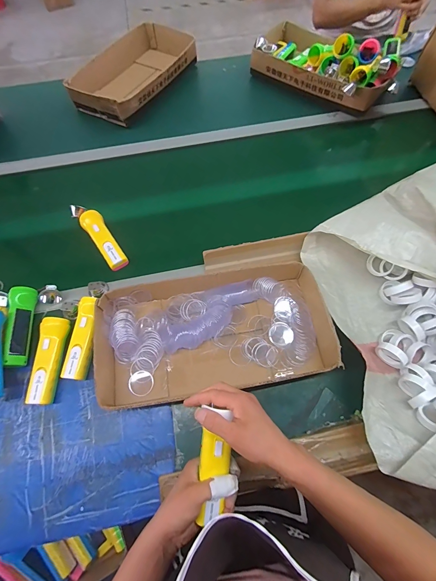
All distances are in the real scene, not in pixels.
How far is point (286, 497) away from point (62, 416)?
1.371 ft

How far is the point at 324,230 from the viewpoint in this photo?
584mm

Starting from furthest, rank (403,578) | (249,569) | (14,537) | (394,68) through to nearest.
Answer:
(394,68), (14,537), (249,569), (403,578)

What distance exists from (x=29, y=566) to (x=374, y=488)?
3.683ft

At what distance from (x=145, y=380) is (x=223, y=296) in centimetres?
22.3

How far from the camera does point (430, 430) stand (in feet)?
1.480

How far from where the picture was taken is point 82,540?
632mm

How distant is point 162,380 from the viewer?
0.527 metres

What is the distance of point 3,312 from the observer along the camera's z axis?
0.556 m

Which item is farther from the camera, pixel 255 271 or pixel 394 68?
pixel 394 68

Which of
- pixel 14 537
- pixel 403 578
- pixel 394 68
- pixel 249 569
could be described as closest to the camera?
pixel 403 578

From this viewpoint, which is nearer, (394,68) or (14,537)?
(14,537)

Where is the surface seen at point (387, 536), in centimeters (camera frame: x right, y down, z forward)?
(18.9, 27.5, 31.2)

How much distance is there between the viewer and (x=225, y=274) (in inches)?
22.40

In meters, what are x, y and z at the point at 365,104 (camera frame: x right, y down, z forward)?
(0.423, -0.534, 0.803)

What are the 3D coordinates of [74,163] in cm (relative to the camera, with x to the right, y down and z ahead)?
(-40.7, -36.1, 79.7)

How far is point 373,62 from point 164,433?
3.492 ft

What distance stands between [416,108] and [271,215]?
59.9cm

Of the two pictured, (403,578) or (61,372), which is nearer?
(403,578)

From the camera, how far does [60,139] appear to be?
890mm

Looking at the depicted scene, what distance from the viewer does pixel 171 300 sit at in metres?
0.591

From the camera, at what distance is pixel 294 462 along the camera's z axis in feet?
1.141

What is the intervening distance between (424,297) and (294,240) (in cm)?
27.5
